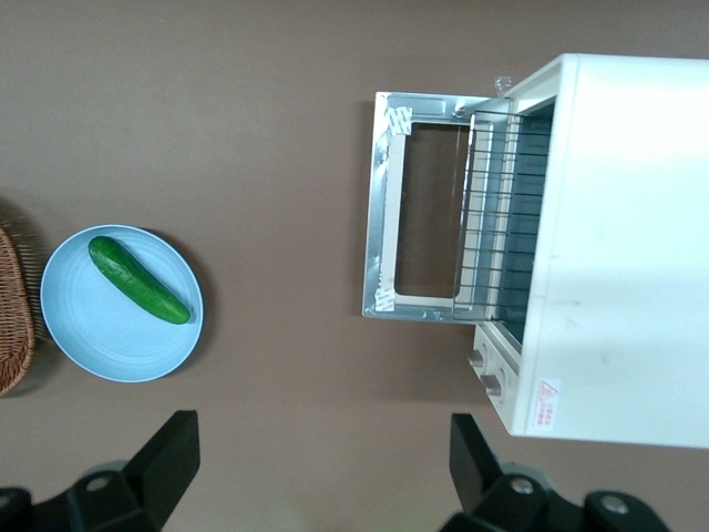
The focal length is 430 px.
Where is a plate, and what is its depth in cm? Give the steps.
Position in the image: (116, 340)
Opposite edges: (41, 303), (202, 303)
Span in pixels = 202 - 41 = 161 px
True span ~ 22.1 cm
Depth = focal length * true span / span in pixels = 430 * 22.1 / 161 = 59.0 cm
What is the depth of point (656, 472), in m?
0.65
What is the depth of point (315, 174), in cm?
57.6
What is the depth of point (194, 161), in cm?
57.3
